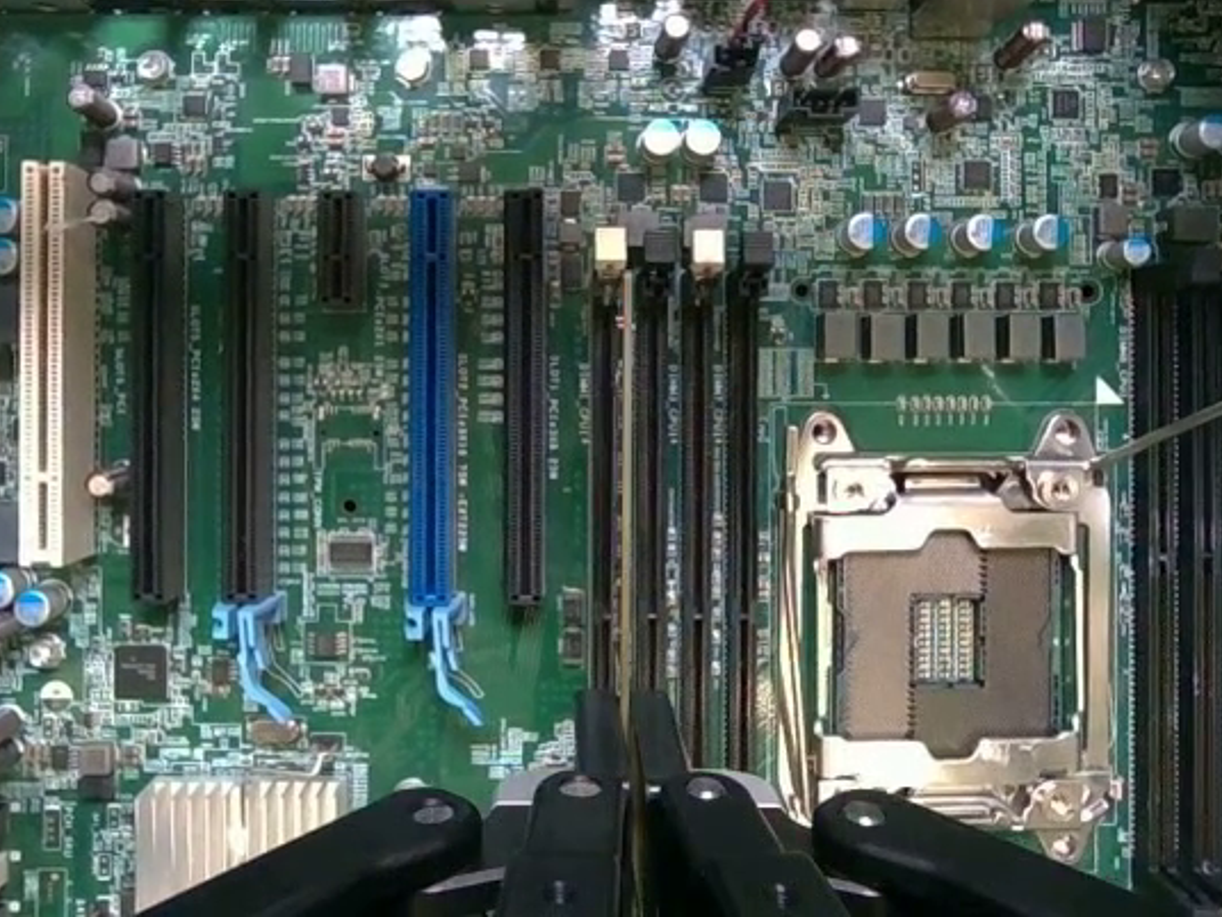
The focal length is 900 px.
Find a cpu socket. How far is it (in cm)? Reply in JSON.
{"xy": [951, 580], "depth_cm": 20.4}
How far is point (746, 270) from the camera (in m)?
0.192
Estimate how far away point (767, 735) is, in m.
0.203
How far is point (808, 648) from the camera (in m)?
0.203
